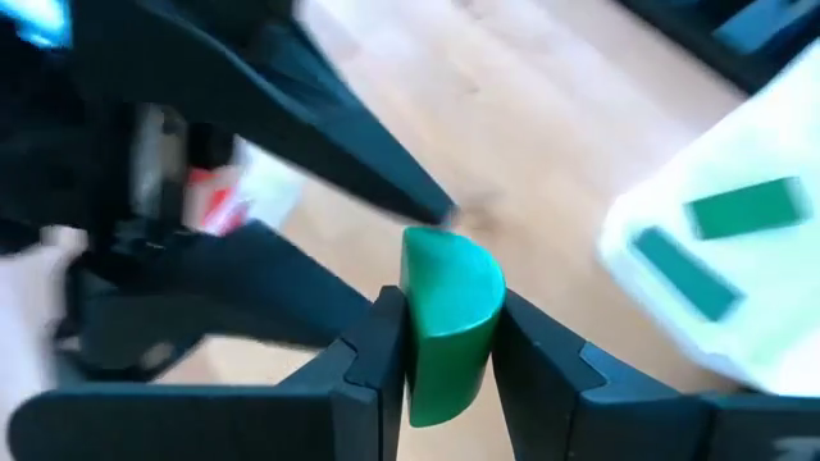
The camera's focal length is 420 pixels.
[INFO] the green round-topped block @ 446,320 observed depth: 3 inches.
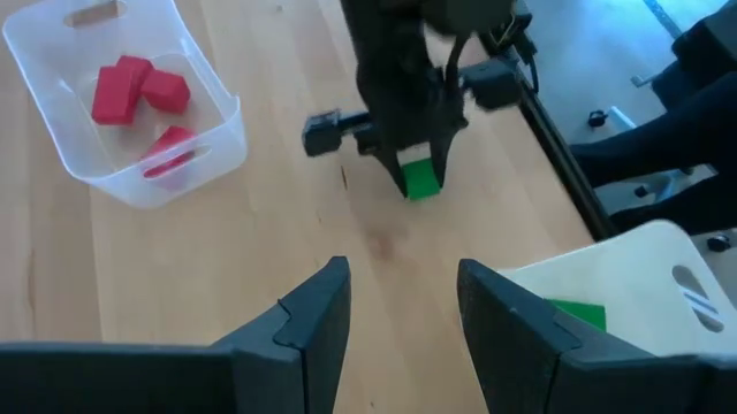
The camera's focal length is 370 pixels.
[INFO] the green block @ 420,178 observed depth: 14 inches.
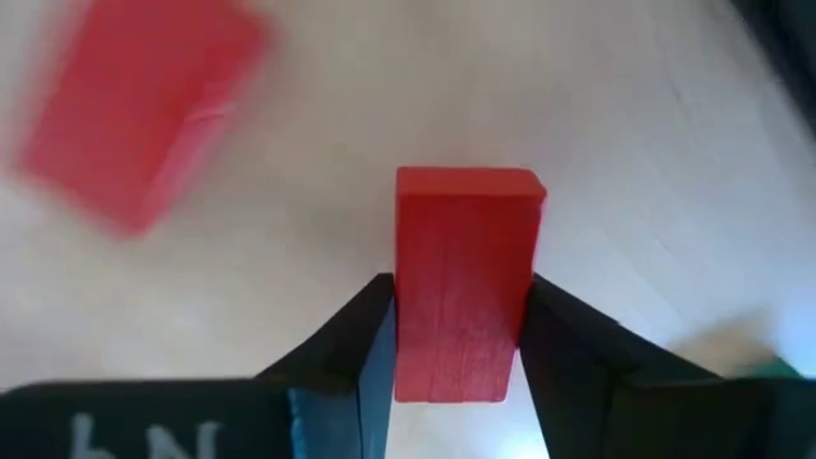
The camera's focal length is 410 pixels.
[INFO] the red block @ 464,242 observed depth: 3 inches.
